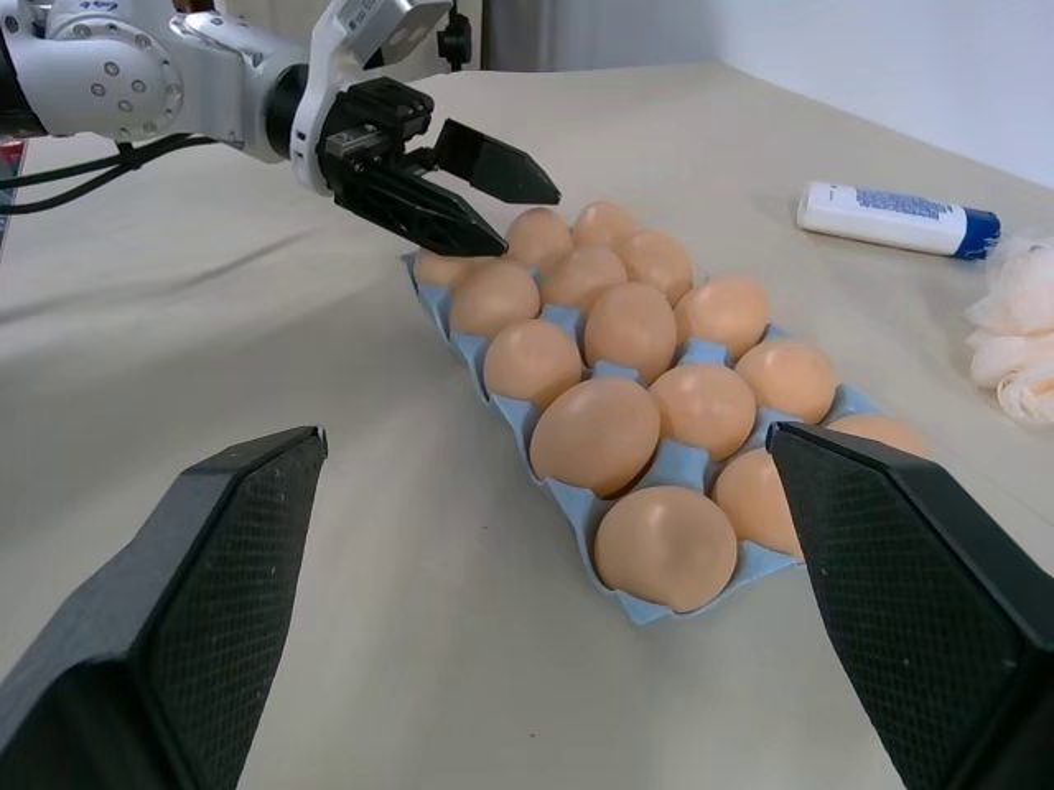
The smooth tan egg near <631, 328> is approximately 4.3 cm in width.
